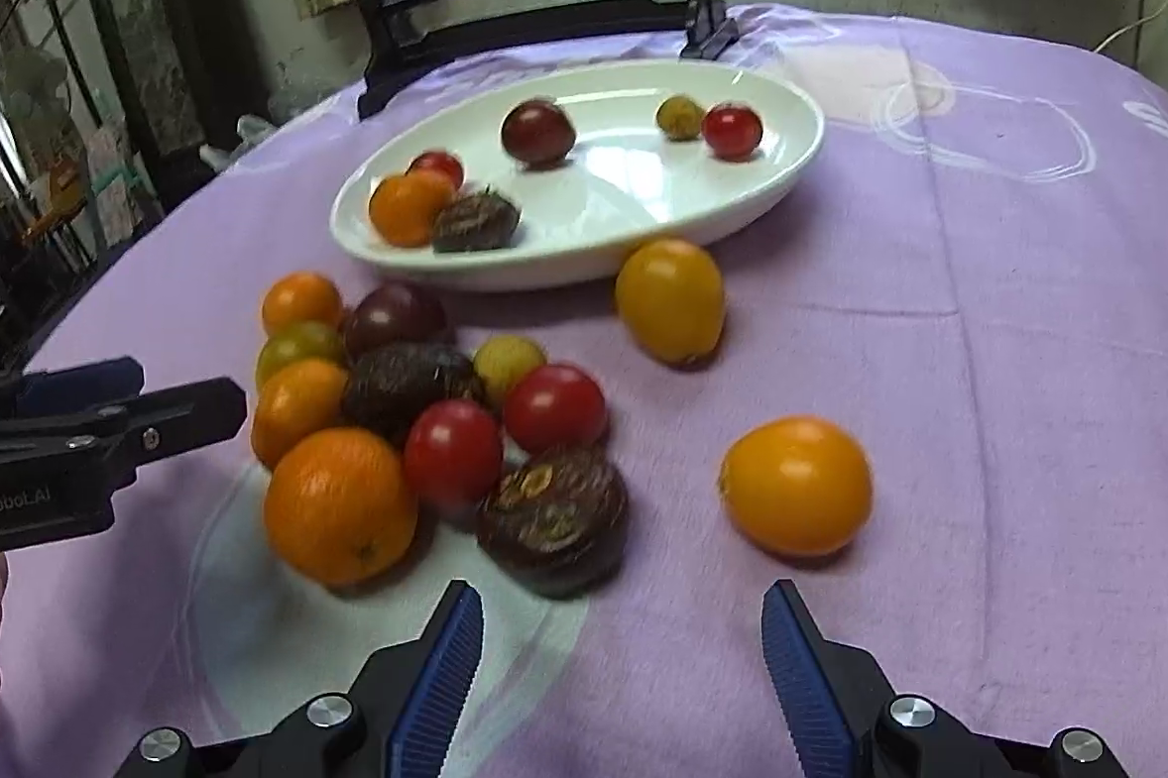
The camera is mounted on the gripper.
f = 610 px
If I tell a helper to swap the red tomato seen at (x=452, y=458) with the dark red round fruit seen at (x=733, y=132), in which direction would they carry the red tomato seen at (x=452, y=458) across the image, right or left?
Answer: right
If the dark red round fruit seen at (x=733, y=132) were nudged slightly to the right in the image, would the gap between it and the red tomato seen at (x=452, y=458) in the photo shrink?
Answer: no
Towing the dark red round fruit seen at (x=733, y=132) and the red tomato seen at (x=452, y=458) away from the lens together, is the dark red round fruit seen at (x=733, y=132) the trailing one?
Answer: no
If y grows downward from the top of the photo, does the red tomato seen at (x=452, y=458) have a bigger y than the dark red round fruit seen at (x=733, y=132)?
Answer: yes
